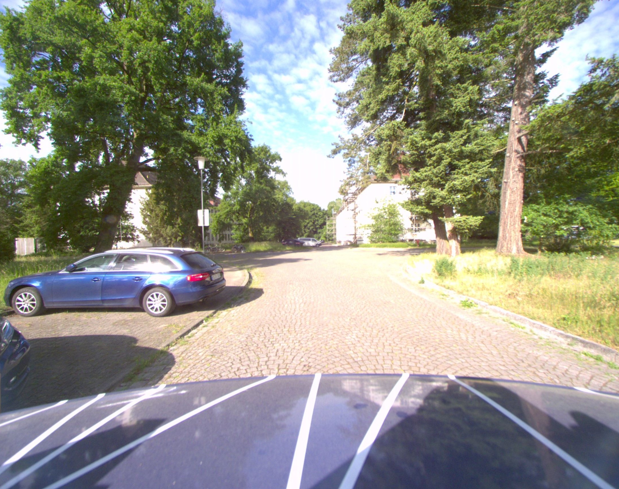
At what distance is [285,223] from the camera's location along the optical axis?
69.7 metres

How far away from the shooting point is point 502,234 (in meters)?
12.6

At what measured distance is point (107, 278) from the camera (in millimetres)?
5645

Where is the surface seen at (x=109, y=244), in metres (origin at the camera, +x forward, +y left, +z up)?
(21.18, 15.80, -0.04)

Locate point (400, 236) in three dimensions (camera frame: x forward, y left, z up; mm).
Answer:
(47477, -16983, 1549)

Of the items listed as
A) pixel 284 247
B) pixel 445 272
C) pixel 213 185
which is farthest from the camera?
pixel 284 247

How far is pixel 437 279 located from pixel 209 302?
23.8ft

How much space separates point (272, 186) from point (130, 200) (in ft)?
132

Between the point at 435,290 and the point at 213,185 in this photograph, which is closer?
the point at 435,290

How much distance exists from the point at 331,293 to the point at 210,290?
3.57 meters

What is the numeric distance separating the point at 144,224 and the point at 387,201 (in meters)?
38.2

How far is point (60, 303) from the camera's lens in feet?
18.4

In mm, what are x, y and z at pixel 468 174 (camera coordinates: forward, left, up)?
(11661, -7341, 3229)

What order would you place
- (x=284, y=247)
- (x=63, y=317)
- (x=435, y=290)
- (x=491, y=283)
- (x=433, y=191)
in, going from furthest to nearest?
(x=284, y=247) > (x=433, y=191) > (x=435, y=290) > (x=491, y=283) > (x=63, y=317)

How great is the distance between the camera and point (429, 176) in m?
12.1

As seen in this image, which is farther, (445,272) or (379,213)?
(379,213)

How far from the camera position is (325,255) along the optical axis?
2482 cm

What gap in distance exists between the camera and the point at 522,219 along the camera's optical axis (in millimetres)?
12097

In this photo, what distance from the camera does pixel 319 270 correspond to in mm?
13590

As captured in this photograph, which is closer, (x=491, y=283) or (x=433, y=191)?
(x=491, y=283)

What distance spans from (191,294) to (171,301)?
388 mm

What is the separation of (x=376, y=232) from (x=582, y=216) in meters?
32.2

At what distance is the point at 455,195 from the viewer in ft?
38.4
